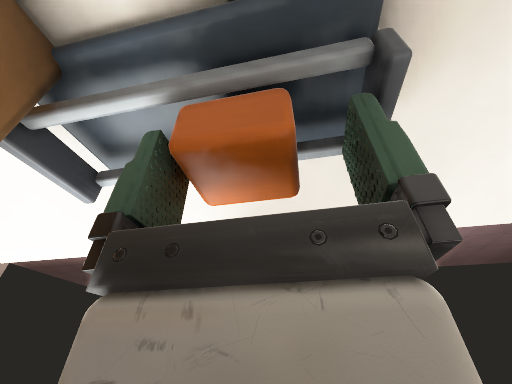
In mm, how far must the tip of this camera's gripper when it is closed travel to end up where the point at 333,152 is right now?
59

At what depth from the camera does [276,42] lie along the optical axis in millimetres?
124

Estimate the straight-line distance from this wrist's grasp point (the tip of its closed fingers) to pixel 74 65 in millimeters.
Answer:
116

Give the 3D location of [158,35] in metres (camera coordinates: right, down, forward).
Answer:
(-0.052, -0.083, 0.122)

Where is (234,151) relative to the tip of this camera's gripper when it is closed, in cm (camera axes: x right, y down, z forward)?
(-1.0, 1.0, -2.5)

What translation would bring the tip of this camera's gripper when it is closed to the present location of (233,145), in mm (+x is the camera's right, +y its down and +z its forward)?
(-10, 8, -27)

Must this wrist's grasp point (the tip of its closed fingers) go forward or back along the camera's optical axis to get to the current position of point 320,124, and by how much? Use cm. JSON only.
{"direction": "forward", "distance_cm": 4.0}

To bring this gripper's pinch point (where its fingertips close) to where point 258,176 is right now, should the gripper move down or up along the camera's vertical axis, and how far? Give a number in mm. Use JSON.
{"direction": "down", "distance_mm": 20}

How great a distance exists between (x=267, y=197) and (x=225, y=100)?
57mm

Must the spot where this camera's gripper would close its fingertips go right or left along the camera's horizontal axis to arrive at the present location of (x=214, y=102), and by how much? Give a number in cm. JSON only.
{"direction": "left", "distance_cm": 2.1}

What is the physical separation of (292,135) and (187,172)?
0.182ft

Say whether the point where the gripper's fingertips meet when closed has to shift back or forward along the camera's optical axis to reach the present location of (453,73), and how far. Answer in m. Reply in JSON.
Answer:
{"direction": "forward", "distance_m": 0.019}

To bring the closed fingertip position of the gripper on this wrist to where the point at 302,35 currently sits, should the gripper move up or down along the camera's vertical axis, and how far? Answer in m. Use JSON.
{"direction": "up", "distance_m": 0.055}

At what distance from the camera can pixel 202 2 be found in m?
0.12

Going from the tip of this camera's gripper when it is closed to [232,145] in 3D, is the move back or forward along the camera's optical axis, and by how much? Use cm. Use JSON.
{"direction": "back", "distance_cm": 2.7}

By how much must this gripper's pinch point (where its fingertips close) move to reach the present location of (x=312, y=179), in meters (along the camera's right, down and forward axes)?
(0.058, 0.015, 0.109)

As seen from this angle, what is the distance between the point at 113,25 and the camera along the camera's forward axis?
0.415 feet

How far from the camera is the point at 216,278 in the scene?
6.2 cm

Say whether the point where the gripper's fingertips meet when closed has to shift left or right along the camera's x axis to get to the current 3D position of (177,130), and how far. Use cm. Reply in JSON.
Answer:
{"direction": "left", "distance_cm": 3.7}

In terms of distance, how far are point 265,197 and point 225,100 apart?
0.06 m
